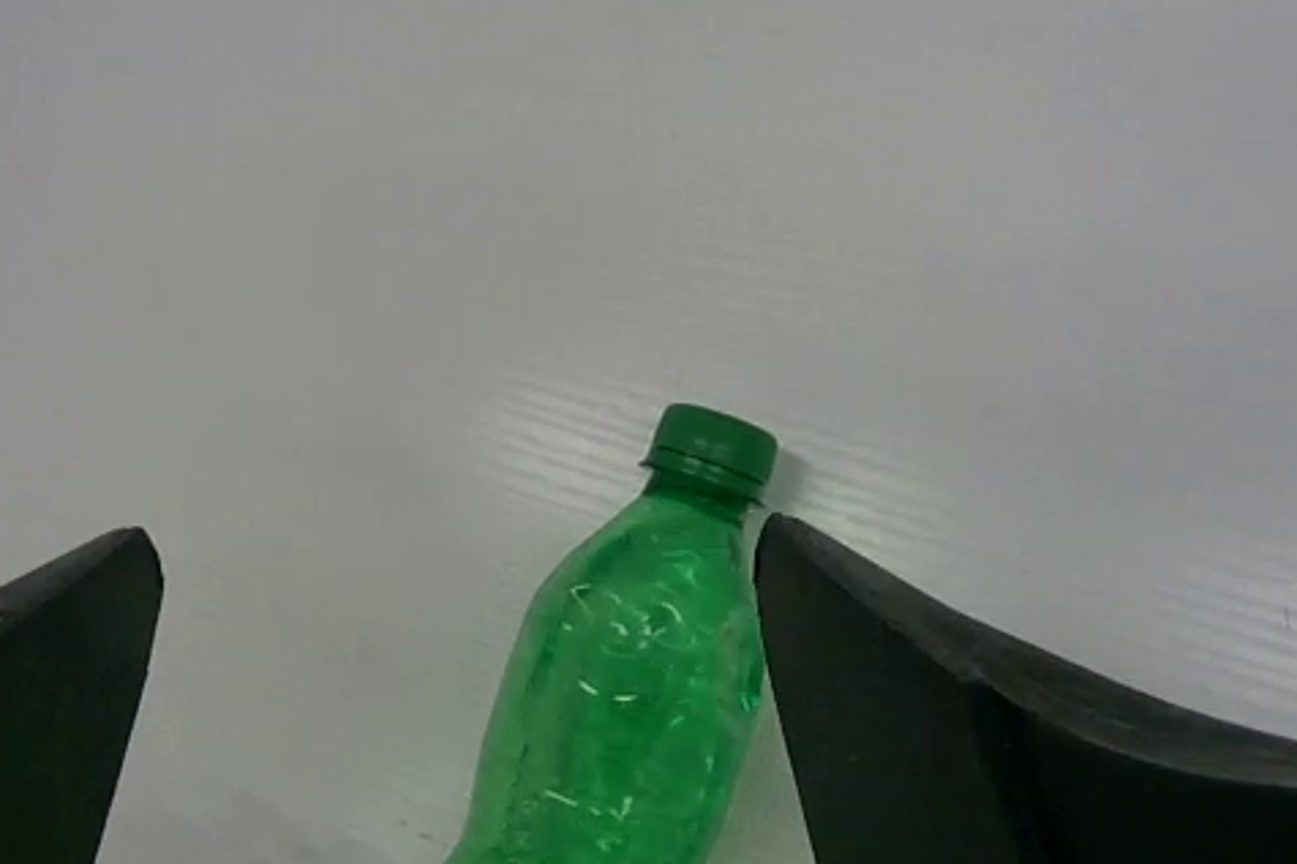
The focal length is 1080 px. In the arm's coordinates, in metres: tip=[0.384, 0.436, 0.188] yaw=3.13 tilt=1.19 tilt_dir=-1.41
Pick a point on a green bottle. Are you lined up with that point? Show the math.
Green bottle: at (636, 674)
Spot straight below the gripper: (667, 615)
Error right in the picture ≈ -0.008 m
Error up in the picture ≈ -0.013 m
Picture right, in the arm's axes = (cos(yaw), sin(yaw)) = (cos(3.13), sin(3.13)) = (-1.000, 0.012)
Picture up, in the arm's axes = (-sin(yaw), cos(yaw)) = (-0.012, -1.000)
Move = error right * picture right + error up * picture up = -0.008 * (-1.000, 0.012) + (-0.013) * (-0.012, -1.000) = (0.008, 0.013) m
Target = tip + move = (0.384, 0.436) + (0.008, 0.013) = (0.392, 0.449) m
Length of the move = sqrt(0.008^2 + 0.013^2) = 0.015 m
Lined up (within 0.02 m)? 0.015 < 0.02, so yes
